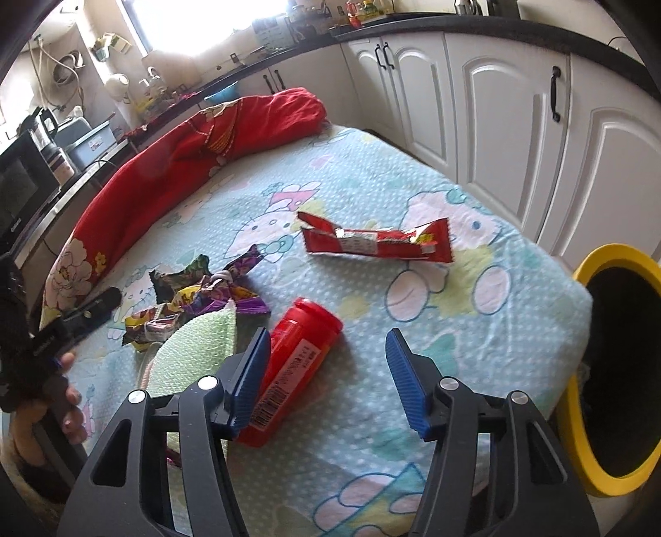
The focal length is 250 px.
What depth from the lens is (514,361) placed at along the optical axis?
10.8 centimetres

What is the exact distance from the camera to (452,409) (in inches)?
2.43

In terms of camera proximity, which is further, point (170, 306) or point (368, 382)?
point (170, 306)

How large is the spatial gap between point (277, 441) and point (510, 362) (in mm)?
141

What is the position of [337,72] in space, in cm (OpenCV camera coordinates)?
(5.2, -111.3, 109.6)

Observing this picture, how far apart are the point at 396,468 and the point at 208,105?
4.889 ft

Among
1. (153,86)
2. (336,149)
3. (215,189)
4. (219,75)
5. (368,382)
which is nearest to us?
(368,382)

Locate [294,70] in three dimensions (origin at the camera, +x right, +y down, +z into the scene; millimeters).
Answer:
(-183, -1078, 1035)

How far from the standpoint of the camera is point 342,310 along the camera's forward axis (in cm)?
16.6

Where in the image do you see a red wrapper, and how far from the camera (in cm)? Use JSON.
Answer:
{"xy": [376, 242], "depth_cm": 16.6}

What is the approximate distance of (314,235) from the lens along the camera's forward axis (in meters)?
0.191

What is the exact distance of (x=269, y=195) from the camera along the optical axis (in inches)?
10.97

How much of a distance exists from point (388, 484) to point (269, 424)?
0.072m

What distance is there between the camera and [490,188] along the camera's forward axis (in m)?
0.669

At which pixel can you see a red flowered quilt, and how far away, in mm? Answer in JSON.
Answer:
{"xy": [186, 165], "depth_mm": 367}

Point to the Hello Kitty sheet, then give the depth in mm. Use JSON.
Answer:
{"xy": [372, 182], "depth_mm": 237}

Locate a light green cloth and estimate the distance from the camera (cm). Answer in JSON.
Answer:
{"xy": [198, 351], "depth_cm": 11.2}

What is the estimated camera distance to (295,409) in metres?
0.133

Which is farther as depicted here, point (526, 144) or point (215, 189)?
point (526, 144)

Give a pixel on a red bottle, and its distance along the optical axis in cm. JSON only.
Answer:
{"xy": [296, 364], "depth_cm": 12.9}

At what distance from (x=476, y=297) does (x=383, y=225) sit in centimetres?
9.2

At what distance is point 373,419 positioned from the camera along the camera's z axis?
4.64 inches

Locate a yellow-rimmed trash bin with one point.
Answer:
[616,364]
